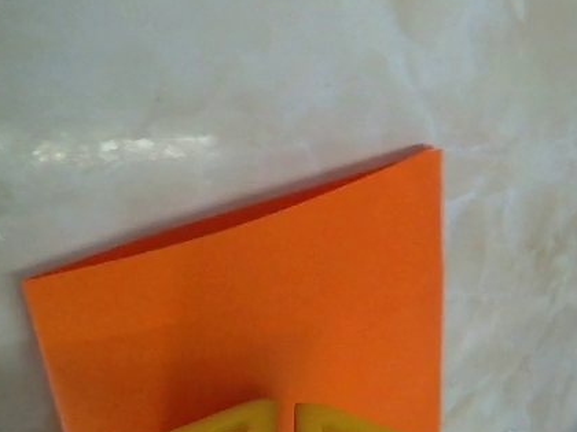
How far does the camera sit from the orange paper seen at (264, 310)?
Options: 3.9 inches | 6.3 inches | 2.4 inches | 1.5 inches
3.9 inches
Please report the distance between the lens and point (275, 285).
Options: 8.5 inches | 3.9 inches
3.9 inches
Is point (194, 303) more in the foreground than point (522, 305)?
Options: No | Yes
Yes
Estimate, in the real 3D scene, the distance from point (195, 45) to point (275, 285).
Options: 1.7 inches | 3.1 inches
1.7 inches
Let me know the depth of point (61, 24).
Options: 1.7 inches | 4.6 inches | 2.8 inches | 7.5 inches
2.8 inches
